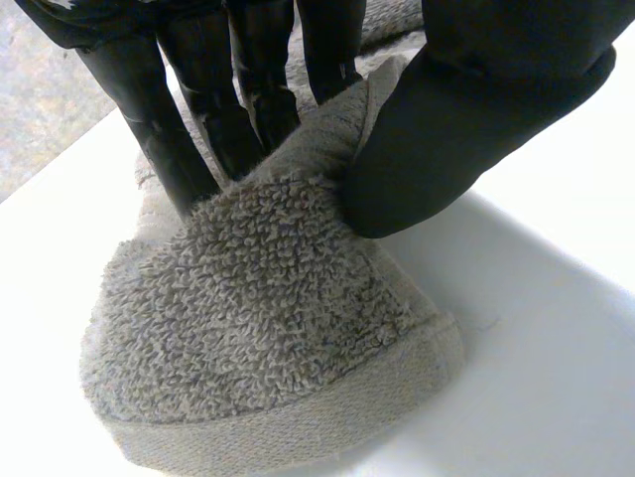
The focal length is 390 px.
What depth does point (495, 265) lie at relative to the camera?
288 mm

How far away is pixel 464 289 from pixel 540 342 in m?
0.059

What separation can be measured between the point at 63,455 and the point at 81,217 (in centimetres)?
30.0

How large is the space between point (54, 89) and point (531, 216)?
70.3 cm

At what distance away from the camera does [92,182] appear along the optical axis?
0.553 metres

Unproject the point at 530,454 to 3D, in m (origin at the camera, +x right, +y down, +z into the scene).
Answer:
(0.122, 0.123, 0.223)

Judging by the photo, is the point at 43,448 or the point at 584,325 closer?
the point at 584,325

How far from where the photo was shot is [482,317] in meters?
0.271

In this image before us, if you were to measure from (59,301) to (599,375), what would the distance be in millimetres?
502

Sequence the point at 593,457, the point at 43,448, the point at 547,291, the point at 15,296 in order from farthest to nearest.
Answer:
the point at 15,296
the point at 43,448
the point at 547,291
the point at 593,457

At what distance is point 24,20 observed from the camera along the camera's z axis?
56.5 cm

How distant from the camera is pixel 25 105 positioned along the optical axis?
60.8 centimetres

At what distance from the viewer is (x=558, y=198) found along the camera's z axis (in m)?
0.303

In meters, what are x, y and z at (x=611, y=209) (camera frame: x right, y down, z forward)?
(0.211, -0.023, 0.277)

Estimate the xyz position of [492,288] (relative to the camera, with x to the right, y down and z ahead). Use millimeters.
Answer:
(125, 34, 280)

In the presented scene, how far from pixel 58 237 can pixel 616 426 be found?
59.6 centimetres

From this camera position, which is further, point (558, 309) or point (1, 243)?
point (1, 243)

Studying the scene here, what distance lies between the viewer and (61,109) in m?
0.631

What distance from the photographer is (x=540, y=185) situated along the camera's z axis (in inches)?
12.44

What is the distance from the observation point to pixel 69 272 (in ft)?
1.489

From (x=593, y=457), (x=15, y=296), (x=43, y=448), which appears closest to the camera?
(x=593, y=457)

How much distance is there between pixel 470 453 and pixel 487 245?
5.74 inches

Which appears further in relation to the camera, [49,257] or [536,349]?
[49,257]
